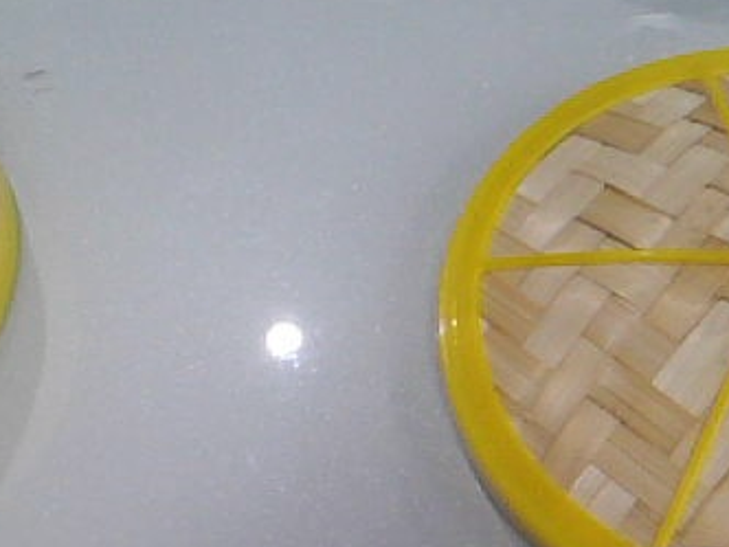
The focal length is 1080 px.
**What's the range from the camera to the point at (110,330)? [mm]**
Close to 398 millimetres.

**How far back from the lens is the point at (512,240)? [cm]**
Roughly 36.9 centimetres.

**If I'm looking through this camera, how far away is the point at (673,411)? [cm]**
About 31.7 centimetres from the camera.

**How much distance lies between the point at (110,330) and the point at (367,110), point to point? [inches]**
Roughly 5.3 inches.

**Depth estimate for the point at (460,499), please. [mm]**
Roughly 345 millimetres.

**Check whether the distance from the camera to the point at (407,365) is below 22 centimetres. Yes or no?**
No

